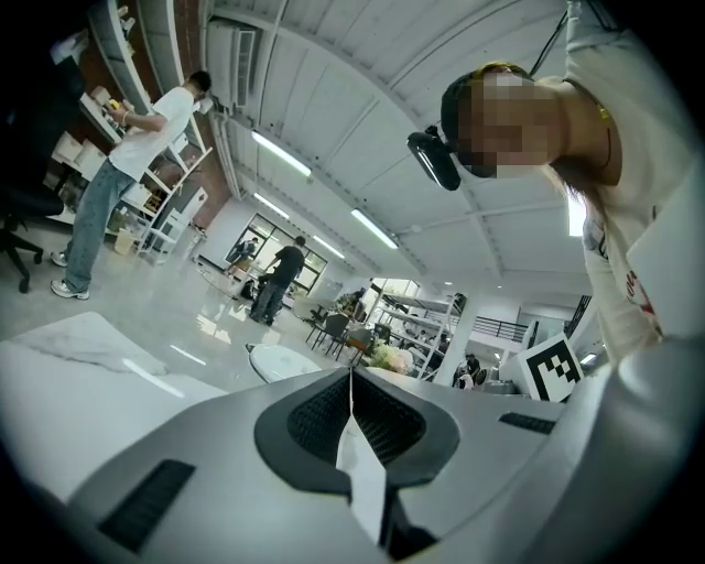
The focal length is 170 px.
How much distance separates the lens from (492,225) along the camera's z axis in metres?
2.10

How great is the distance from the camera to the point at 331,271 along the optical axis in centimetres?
591.5

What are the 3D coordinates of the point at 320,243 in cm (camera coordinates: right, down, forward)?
(-120.5, -145.1, 578.9)

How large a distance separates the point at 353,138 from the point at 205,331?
10.512ft

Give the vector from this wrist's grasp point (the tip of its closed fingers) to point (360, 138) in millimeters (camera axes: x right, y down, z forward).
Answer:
(96, -2185, 1844)

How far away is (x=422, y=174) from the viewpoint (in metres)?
2.07

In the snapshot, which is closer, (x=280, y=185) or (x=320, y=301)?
(x=280, y=185)

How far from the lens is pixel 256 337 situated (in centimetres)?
212.6

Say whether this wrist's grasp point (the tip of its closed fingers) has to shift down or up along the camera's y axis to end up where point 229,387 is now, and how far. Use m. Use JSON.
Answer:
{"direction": "down", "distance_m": 0.740}

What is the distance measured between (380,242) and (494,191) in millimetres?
3053

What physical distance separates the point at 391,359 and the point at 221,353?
1671mm

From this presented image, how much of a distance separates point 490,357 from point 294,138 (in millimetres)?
11011

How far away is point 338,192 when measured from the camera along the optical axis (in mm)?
3164

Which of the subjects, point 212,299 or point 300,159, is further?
point 300,159

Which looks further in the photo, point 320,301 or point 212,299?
point 320,301

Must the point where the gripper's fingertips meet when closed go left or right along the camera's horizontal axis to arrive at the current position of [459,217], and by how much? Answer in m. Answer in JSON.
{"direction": "right", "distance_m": 1.663}

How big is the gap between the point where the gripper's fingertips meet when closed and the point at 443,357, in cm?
379.2

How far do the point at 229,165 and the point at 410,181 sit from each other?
453.6cm

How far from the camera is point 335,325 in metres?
3.02

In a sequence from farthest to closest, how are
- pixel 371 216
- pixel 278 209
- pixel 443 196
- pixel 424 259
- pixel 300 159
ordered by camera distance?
1. pixel 278 209
2. pixel 424 259
3. pixel 371 216
4. pixel 300 159
5. pixel 443 196

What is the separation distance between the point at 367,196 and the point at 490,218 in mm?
2242

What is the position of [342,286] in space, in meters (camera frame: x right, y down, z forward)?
(-0.432, 0.098, 6.154)

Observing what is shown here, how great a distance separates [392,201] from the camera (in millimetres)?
2880

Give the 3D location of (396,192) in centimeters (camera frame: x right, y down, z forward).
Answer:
(74.2, -161.7, 264.1)

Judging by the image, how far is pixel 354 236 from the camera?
16.121 feet

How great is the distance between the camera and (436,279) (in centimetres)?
403.2

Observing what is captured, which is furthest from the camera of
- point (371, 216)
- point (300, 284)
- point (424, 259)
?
point (300, 284)
